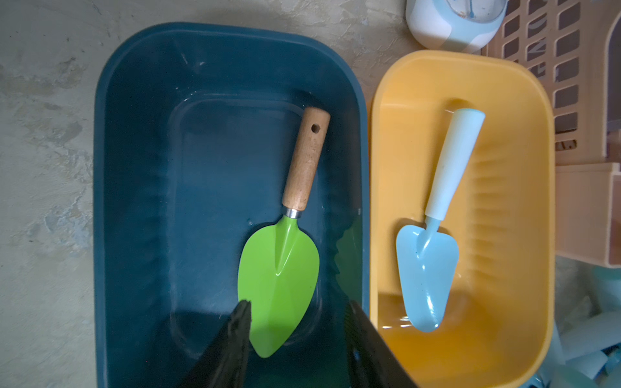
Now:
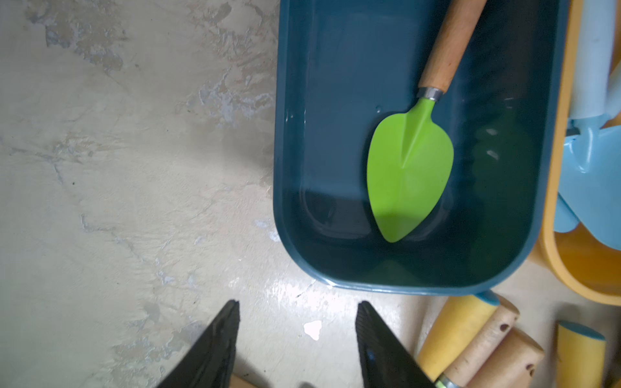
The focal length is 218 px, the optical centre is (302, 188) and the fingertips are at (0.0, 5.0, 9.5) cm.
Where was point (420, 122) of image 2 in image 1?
[286, 233]
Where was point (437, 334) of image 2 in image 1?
out of view
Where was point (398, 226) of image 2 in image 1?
[273, 338]
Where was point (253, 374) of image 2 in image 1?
out of view
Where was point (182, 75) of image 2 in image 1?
[20, 202]
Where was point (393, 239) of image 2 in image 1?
[267, 354]
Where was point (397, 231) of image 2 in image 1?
[272, 344]
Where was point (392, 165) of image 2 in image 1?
[267, 274]
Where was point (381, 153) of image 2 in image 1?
[255, 263]
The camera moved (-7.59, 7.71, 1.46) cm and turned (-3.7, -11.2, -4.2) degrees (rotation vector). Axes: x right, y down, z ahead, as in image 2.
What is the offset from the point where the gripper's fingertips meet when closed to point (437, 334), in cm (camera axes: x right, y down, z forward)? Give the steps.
In image 1: out of view, so can't triangulate
Depth ≈ 17.5 cm
Right of the camera ≈ 10.9 cm
Down from the camera ≈ 11.0 cm
Offset = (right, down, depth) − fingertips = (10.9, 11.0, 17.5) − (0.0, 5.0, 9.5) = (10.9, 6.0, 8.0) cm
Would the fingertips close on that exact spot? no
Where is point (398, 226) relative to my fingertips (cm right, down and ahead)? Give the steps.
In image 1: (273, 338)
Lens distortion: small
Corrected for the turn = (273, 338) rotated by (3.7, 11.2, 4.2) degrees = (306, 316)
Disparity in x = 306 − 398 = -92 px
Pixels from centre = 306 − 302 = 4 px
Depth = (focal length × move right − pixels from centre × move ahead) / disparity = (218 × (-7.59) − 4 × 1.46) / (-92) = (-1654.62 − 5.84) / (-92) = -1660.46 / (-92) = 18.0 cm
Right of the camera ≈ 7.9 cm
Down from the camera ≈ 2.9 cm
Offset = (right, down, depth) − fingertips = (7.9, 2.9, 18.0) − (0.0, 5.0, 9.5) = (7.9, -2.1, 8.5) cm
Would the fingertips close on that exact spot? no
